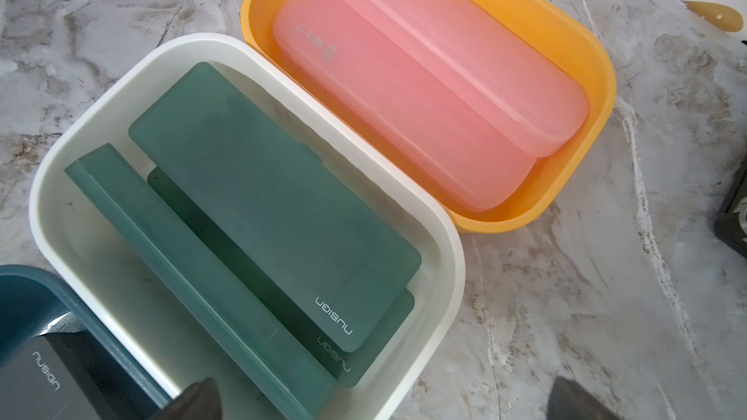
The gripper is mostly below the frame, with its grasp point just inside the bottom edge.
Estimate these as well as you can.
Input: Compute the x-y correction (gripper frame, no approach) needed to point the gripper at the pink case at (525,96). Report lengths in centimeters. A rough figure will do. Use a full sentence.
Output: The gripper should go 9 centimeters to the right and 4 centimeters up.
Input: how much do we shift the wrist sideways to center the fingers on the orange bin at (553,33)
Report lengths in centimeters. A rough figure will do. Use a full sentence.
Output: To line the gripper up with the orange bin at (553,33), it needs to move 12 centimeters to the right.
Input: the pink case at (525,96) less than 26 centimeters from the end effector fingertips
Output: Yes.
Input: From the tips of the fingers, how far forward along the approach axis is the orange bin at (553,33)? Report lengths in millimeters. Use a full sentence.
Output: Projected onto the approach axis, the distance from the fingertips to the orange bin at (553,33) comes to 213 millimeters.
